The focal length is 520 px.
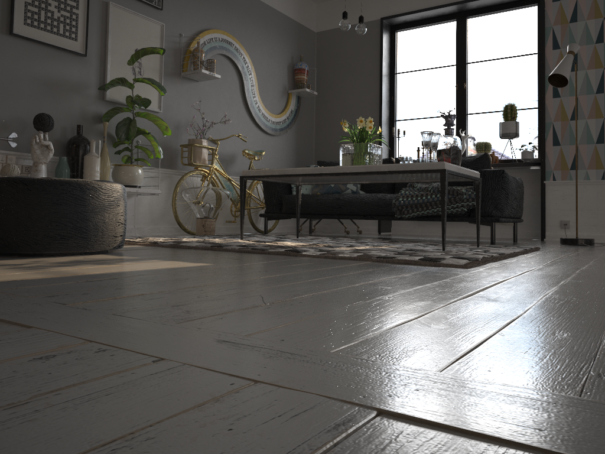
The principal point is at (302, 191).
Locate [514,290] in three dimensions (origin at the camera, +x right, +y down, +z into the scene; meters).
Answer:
(0.60, 0.28, 1.46)

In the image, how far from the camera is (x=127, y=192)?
410 centimetres

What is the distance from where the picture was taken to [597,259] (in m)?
2.75

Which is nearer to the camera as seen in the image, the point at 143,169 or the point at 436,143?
the point at 436,143

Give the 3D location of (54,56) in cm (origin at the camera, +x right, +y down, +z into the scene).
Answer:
(-182, -99, 384)

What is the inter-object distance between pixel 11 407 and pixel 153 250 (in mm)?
2259

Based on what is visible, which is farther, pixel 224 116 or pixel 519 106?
pixel 519 106

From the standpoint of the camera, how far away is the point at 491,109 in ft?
117

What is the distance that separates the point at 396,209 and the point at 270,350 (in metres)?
3.62

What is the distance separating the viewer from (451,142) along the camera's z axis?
335 centimetres

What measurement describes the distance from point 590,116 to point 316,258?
13.0ft

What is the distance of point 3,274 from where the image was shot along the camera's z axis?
159cm

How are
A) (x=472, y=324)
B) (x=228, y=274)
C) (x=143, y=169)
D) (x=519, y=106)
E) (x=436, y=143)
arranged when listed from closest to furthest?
1. (x=472, y=324)
2. (x=228, y=274)
3. (x=436, y=143)
4. (x=143, y=169)
5. (x=519, y=106)

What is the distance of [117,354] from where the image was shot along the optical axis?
0.72 meters

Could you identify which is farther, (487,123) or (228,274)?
(487,123)

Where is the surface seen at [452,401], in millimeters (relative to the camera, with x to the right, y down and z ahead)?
(159, 222, 551)

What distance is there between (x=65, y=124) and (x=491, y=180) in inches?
127

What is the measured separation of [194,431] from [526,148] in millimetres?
37191

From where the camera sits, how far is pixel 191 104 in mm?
4994

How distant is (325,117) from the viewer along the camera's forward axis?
675cm

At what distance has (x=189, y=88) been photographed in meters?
4.97

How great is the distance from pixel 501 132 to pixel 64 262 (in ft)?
15.4

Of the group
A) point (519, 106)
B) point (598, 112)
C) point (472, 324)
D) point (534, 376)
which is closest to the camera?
point (534, 376)
